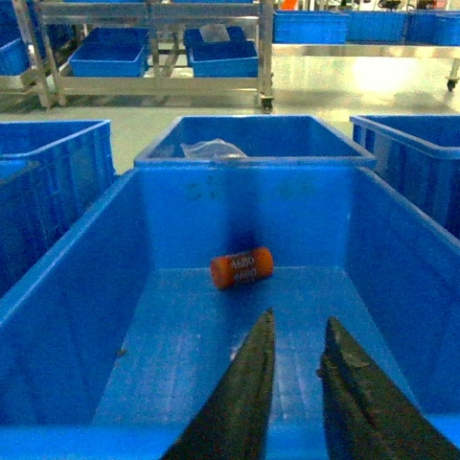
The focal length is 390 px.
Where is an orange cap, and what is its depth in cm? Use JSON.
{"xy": [251, 265], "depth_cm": 52.2}
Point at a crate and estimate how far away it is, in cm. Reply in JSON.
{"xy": [419, 150], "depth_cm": 62.3}
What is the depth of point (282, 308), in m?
0.49
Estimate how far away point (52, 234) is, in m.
0.62
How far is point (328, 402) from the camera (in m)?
0.08
